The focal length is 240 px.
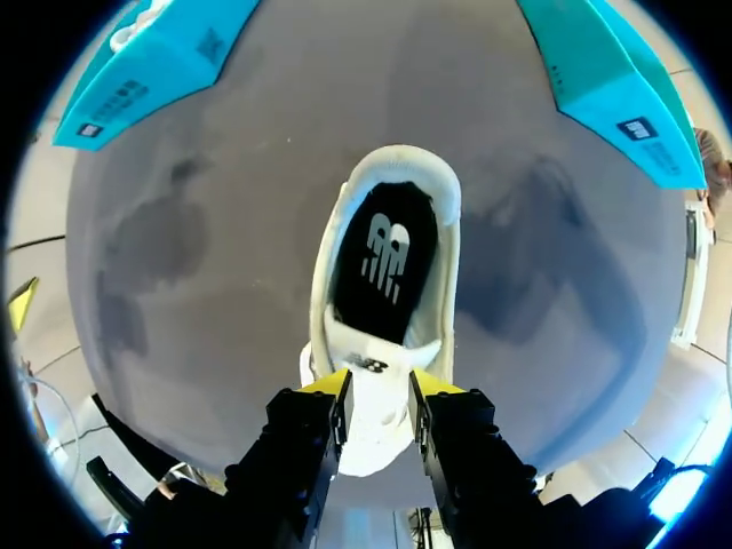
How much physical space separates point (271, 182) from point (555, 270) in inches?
11.79

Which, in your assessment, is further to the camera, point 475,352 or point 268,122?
point 475,352

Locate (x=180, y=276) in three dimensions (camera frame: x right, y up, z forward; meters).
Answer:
(-0.223, 0.006, 0.197)

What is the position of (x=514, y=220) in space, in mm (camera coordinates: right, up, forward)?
(128, 59, 203)

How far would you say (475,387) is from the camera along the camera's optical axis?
23.5cm

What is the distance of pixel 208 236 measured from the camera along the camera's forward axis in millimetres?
192

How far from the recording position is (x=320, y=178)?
0.620 ft

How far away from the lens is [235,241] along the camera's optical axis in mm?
195

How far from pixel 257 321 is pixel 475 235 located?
220 millimetres

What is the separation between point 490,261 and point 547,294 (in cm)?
8.7

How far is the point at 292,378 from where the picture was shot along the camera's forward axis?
22.3 centimetres

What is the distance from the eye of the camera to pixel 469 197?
0.198m

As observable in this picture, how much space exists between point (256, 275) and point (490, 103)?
28.8 cm

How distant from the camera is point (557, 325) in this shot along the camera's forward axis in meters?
0.227

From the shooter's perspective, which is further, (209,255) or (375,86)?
(209,255)

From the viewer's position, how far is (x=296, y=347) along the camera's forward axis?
8.53 inches

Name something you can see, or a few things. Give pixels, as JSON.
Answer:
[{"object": "black insole", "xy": [384, 260]}]
